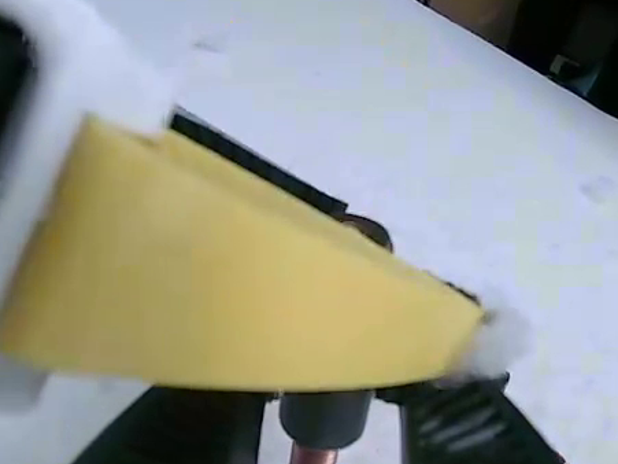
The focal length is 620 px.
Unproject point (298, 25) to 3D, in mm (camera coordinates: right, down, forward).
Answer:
(-8, -145, 434)

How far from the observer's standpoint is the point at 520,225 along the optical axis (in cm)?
32.1

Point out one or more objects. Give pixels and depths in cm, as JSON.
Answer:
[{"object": "black sleeve", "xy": [328, 416], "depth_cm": 12.2}]

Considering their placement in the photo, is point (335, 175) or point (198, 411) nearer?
point (198, 411)

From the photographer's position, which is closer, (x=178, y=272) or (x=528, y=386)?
(x=178, y=272)

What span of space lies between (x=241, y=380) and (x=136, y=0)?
388mm

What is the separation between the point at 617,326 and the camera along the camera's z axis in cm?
28.2

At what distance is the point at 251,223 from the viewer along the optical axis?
70mm

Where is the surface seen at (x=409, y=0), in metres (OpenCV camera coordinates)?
(0.083, -0.193, 0.510)

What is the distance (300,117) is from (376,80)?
3.06 inches

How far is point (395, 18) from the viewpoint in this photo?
0.477 meters

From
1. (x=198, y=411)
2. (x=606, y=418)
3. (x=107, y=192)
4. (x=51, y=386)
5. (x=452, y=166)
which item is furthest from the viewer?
(x=452, y=166)

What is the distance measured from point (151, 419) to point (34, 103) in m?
0.053

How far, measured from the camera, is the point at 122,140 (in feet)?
0.206

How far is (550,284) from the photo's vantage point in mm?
293

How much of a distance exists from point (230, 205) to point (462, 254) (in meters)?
0.242

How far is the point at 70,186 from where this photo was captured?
6.4 centimetres

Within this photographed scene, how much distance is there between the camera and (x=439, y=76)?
16.70 inches
